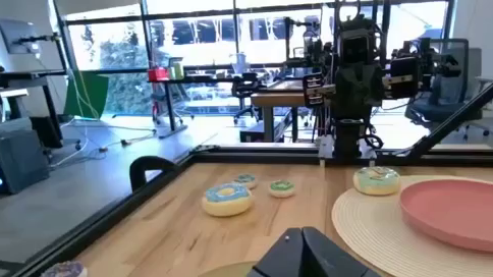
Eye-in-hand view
Prompt: Does the tiny cream donut at x=376, y=179 appear to the left or to the right of the small donut at x=281, y=187 in the frame?
1: left
2: right
Response: 2

Prompt: Is the tiny cream donut at x=376, y=179 less than 6 centimeters in width?
1: No
2: Yes
Response: 1

Prompt: If the pink dish at x=478, y=215 were picked up and set down at the tiny cream donut at x=376, y=179, which way would it have moved across the image: left or right?
1: left
2: right
Response: 1

